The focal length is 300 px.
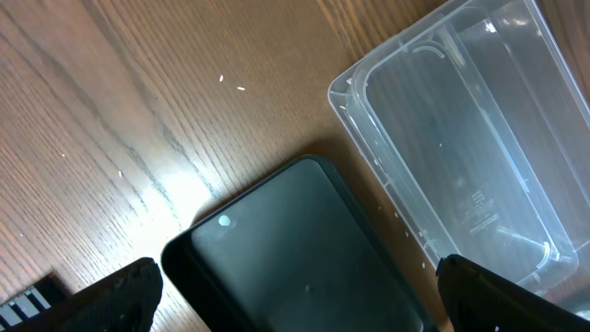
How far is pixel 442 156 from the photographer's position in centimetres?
31.7

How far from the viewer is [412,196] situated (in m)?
0.322

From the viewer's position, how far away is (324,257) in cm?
33.0

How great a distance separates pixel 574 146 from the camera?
32.2 cm

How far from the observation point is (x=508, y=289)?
0.226 feet

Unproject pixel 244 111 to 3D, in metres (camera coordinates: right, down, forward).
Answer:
(-0.053, -0.056, 0.302)

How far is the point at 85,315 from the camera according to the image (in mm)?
63

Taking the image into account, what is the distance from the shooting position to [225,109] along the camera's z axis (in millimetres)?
301

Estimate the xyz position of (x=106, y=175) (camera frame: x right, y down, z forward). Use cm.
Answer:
(-19.7, 1.0, 30.6)

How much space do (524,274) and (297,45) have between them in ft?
1.183

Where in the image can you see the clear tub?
(461,120)

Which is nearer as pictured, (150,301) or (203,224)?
(150,301)

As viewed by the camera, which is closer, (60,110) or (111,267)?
(60,110)

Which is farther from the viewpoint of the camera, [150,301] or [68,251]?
[68,251]

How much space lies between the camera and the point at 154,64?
29.1 centimetres

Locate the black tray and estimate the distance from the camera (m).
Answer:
[287,249], 0.326 m

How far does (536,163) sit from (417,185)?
0.135 meters

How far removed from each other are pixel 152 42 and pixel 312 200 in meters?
0.223

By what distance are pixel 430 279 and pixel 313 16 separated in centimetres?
31.1
